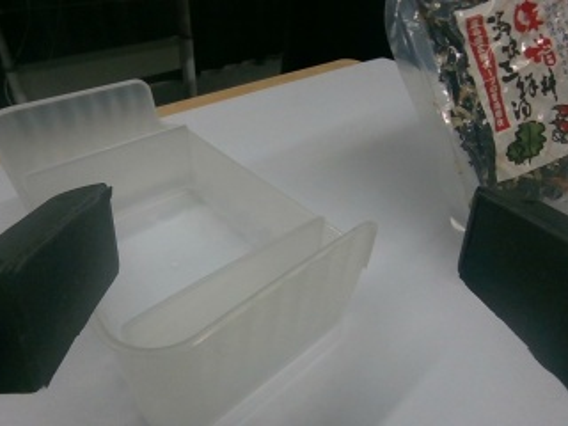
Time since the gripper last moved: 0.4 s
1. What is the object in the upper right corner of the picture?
It is a clear plastic packet with dark, dried-looking contents and a label bearing Japanese writing.
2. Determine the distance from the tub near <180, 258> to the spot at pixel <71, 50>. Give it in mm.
1837
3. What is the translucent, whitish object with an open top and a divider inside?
It is an empty plastic container.
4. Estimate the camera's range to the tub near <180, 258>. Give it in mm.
276
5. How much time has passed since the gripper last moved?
The gripper last moved 0.4 s ago.
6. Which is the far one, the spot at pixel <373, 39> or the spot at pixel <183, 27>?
spot at pixel <183, 27>
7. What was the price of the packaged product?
The photo cannot show that.
